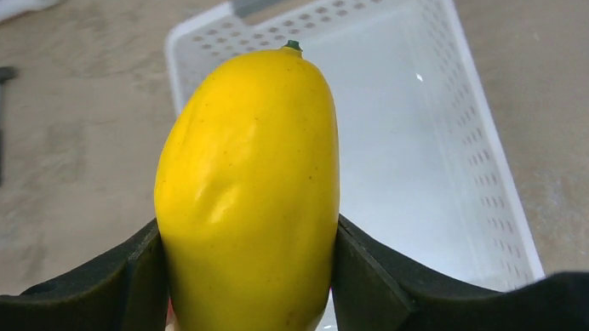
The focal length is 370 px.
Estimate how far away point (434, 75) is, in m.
0.299
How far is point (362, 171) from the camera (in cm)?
32.0
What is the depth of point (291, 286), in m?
0.107
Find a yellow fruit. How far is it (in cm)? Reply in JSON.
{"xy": [248, 184], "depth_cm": 10.2}
